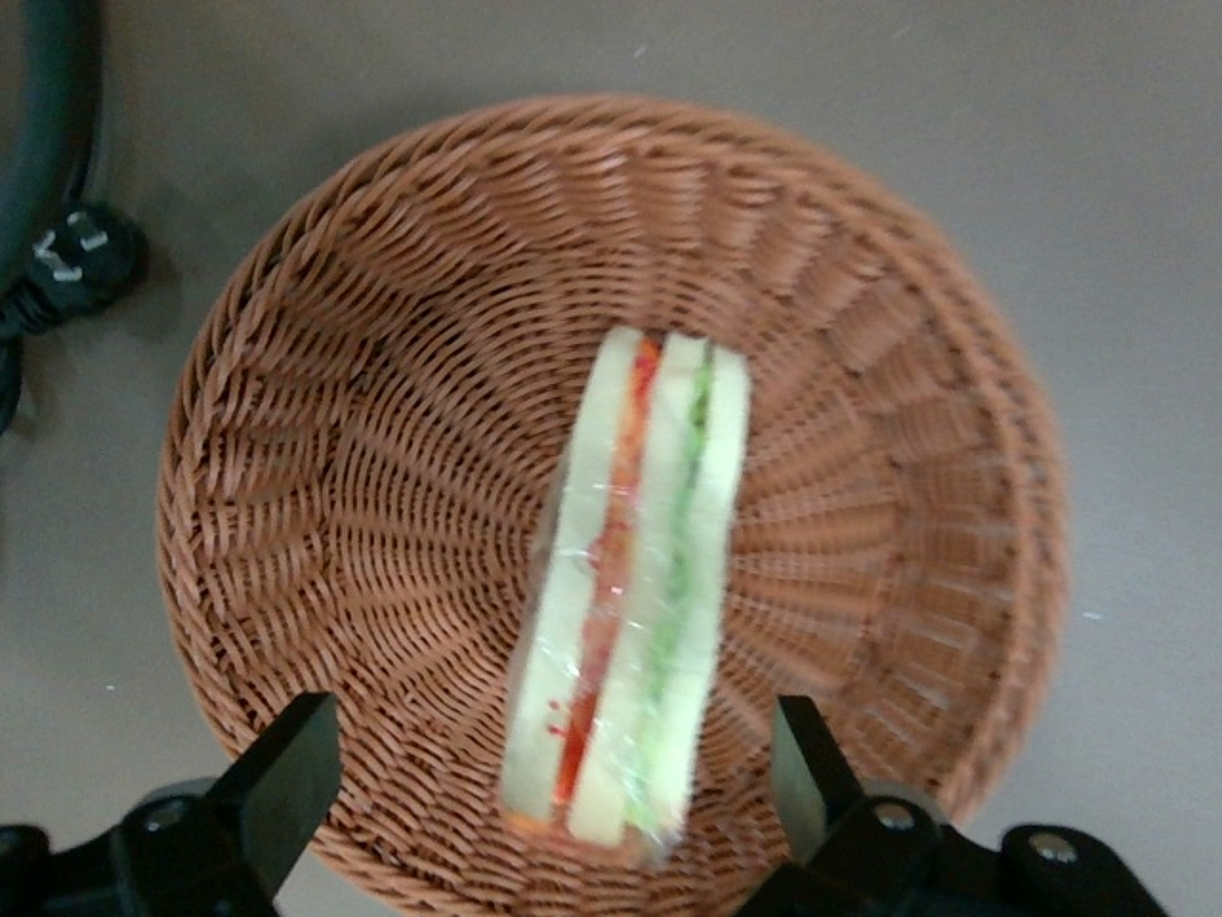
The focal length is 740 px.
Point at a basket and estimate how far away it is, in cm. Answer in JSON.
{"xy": [342, 383], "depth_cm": 26.9}
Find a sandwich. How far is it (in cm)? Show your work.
Location: (632, 614)
Edges: (581, 841), (678, 334)
Size in pixels = √((678 - 581)² + (841 - 334)²) = 516 px
Actual size ≈ 14.8 cm
Depth = focal length · actual size / size in pixels = 740 · 14.8 / 516 = 21.2 cm
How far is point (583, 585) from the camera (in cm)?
19.8
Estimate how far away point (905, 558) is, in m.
0.26
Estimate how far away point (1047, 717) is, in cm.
29.2
